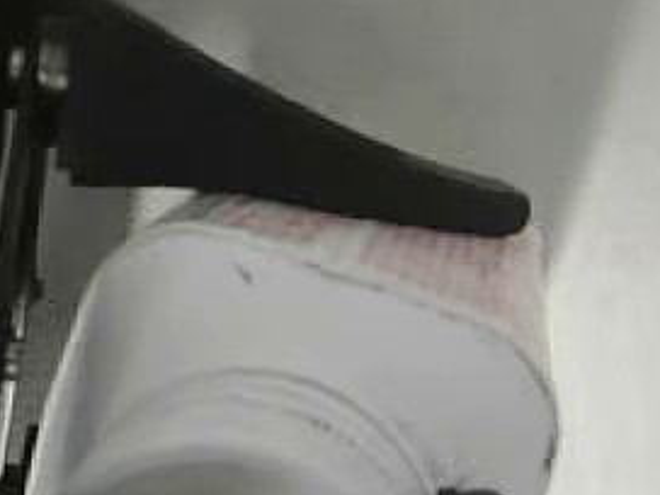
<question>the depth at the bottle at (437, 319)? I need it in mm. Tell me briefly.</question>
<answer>128 mm from the camera.</answer>
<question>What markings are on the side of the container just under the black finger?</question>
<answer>Faint pinkish printed lines</answer>
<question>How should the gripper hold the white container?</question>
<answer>Close the fingers on its opposite sides with gentle pressure so it doesn't slip or get dented.</answer>
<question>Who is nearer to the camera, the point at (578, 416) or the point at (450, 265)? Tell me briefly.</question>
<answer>The point at (450, 265), by the look of it.</answer>
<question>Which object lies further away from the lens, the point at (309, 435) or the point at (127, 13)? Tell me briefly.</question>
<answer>The point at (127, 13), I'd say.</answer>
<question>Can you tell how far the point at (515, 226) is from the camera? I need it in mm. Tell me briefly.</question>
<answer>About 171 mm.</answer>
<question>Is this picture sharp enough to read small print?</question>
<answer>No, the picture is soft and blurry, so small print can't be made out.</answer>
